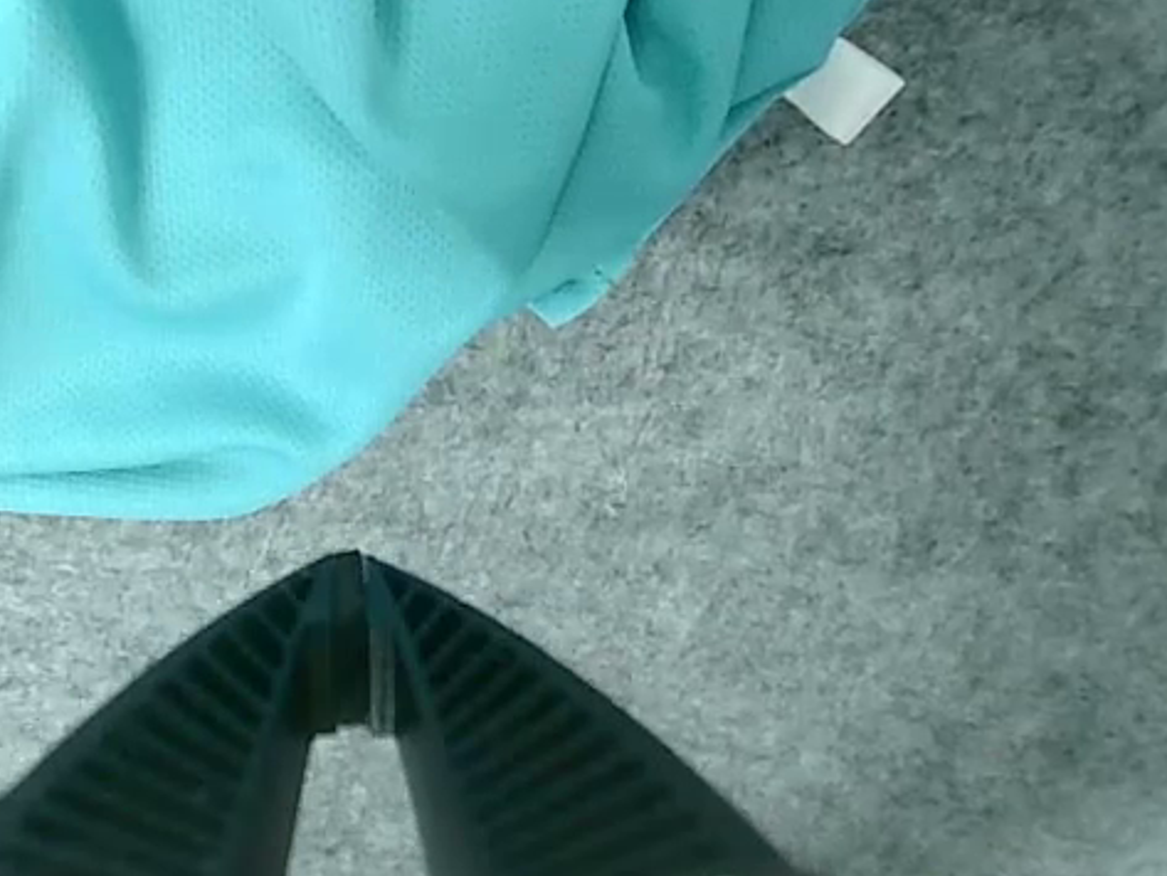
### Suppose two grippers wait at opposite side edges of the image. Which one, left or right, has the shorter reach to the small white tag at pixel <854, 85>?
right

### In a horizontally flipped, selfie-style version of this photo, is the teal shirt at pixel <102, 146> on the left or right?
right

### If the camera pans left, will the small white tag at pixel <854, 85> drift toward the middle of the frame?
no

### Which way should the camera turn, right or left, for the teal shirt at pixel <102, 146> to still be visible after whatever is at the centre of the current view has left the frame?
left

